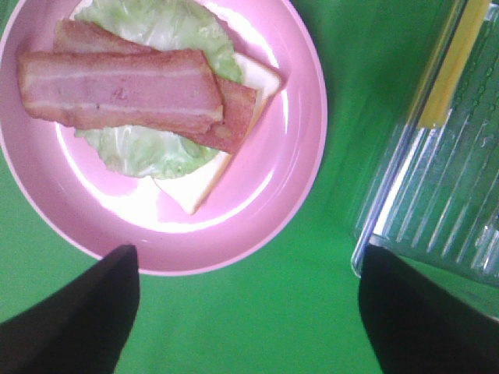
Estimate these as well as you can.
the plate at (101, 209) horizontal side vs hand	left
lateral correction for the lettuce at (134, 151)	left 2.8in
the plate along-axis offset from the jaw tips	5.8in
